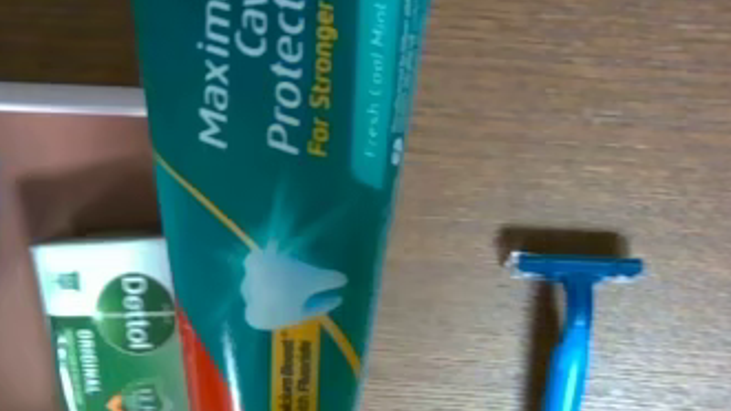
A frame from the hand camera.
<question>Does the camera see the spot at (274, 7) from a shorter distance than the spot at (705, 290)? Yes or no?</question>
<answer>Yes.</answer>
<question>Does the camera see the spot at (707, 405) from a shorter distance than the spot at (334, 286)? Yes or no?</question>
<answer>No.</answer>
<question>Does the camera see the spot at (473, 127) from a shorter distance than the spot at (288, 310)? Yes or no?</question>
<answer>No.</answer>
<question>How far back from the lens is the spot at (568, 27)?</question>
<answer>In camera coordinates, the spot at (568, 27) has a depth of 24.4 cm.</answer>
<question>Now find how far the spot at (288, 310) is from the spot at (568, 27).</question>
<answer>distance from the spot at (568, 27) to the spot at (288, 310) is roughly 20.1 cm</answer>
